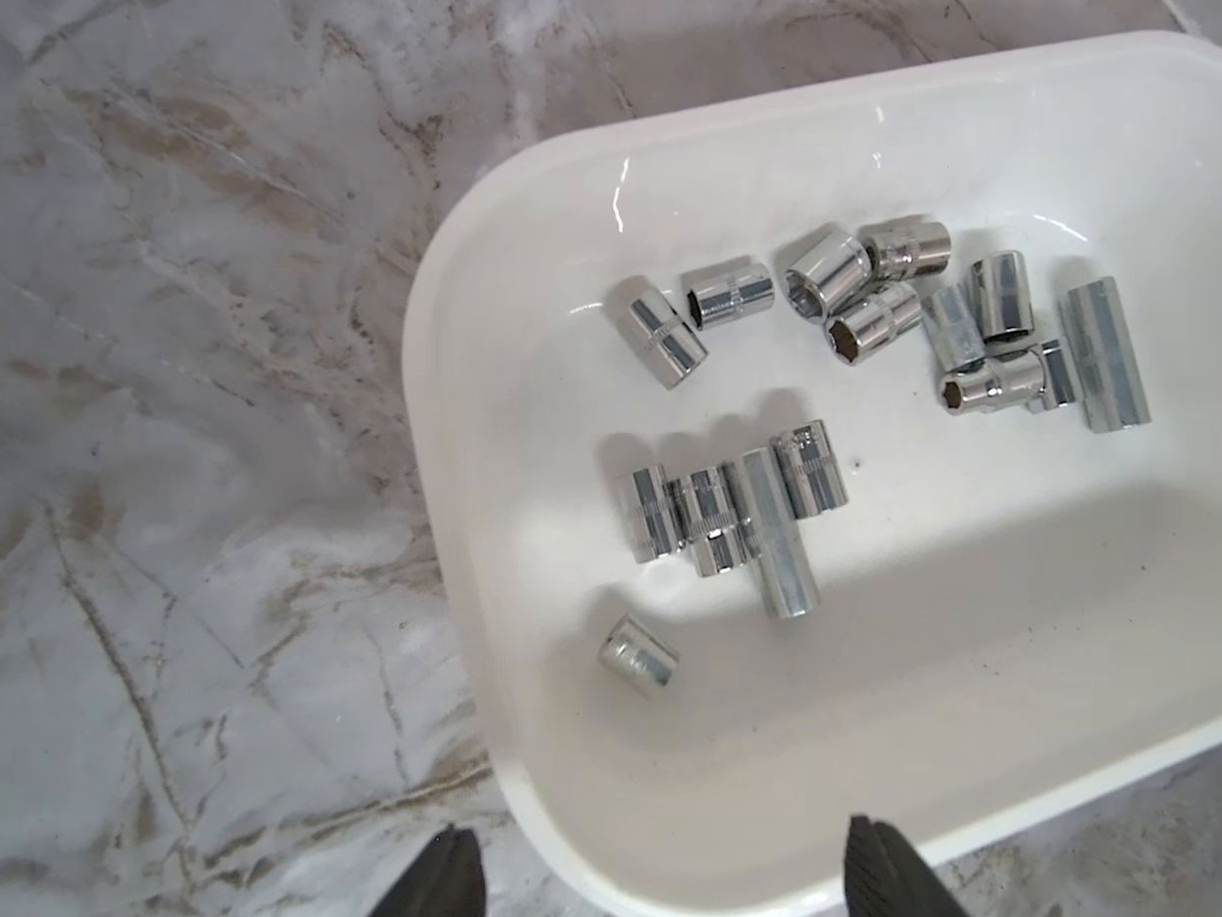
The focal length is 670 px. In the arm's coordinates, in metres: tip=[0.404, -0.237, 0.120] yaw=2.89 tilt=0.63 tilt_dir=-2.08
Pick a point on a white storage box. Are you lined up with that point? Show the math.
White storage box: pixel (436, 438)
Spot straight below the gripper: (605, 715)
Gap right in the picture ≈ -0.040 m
Gap up in the picture ≈ 0.063 m
Picture right, in the arm's axes = (cos(yaw), sin(yaw)) = (cos(2.89), sin(2.89)) = (-0.969, 0.249)
Picture up, in the arm's axes = (-sin(yaw), cos(yaw)) = (-0.249, -0.969)
Move = gap right × picture right + gap up × picture up = -0.040 × (-0.969, 0.249) + 0.063 × (-0.249, -0.969) = (0.023, -0.071) m
New position = tip + move = (0.404, -0.237) + (0.023, -0.071) = (0.427, -0.308) m
Length of the move = √(0.023² + (-0.071)²) = 0.075 m
Lined up (within 0.02 m)? 0.075 ≥ 0.02, so no
